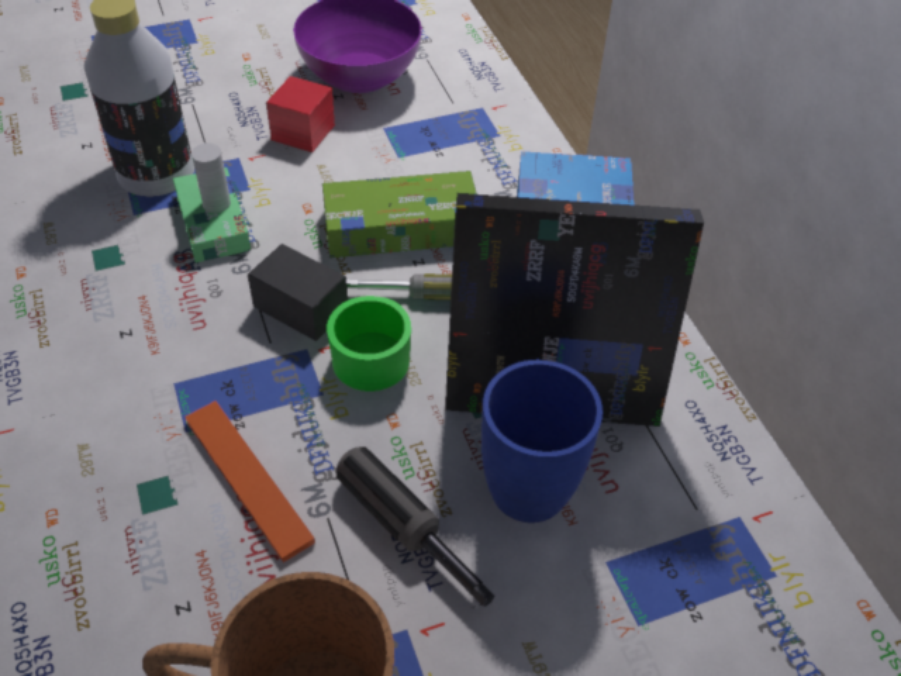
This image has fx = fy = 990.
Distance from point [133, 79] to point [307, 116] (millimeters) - 137 millimeters
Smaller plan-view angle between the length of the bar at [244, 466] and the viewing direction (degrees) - 38 degrees
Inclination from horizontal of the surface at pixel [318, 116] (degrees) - 89 degrees
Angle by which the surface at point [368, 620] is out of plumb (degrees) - 5 degrees
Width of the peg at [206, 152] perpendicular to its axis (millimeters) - 20 millimeters
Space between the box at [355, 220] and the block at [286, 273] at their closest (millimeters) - 31 millimeters
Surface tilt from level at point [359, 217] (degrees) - 0 degrees
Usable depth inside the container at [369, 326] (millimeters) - 31 millimeters
